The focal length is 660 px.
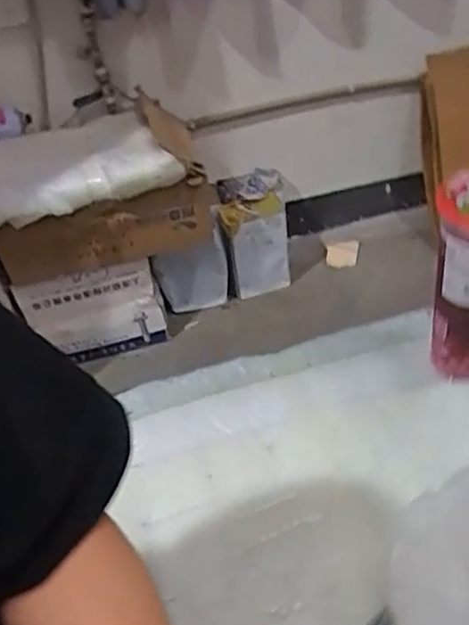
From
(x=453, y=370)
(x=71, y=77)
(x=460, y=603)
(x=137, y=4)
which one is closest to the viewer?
(x=460, y=603)

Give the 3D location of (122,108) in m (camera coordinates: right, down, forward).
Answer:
(-0.255, -0.465, 1.679)

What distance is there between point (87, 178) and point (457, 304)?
1089mm

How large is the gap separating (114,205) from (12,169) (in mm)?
225

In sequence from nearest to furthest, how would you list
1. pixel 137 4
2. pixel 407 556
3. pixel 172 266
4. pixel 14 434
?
1. pixel 407 556
2. pixel 14 434
3. pixel 137 4
4. pixel 172 266

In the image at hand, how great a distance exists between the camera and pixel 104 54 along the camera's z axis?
1.64 metres

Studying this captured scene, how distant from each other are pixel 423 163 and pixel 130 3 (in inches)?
36.14

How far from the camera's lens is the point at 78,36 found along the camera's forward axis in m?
1.65

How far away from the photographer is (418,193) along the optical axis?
6.832 feet

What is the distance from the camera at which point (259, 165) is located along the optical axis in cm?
201.4

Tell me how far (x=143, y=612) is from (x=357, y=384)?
359mm

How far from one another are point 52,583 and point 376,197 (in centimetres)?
193.1

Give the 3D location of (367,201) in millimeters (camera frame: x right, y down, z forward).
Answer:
(422, -340, 2126)

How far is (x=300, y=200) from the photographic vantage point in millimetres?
2142

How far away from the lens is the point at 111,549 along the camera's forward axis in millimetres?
344

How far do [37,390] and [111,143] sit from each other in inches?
53.77

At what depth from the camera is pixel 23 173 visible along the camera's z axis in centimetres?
154.1

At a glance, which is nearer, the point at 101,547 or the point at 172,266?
the point at 101,547

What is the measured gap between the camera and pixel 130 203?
1.56 m

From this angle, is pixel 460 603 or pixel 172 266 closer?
pixel 460 603

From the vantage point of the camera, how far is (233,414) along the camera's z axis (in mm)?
618

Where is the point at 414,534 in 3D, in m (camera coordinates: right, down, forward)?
(0.089, 0.110, 0.310)

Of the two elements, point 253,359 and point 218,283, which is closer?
point 253,359
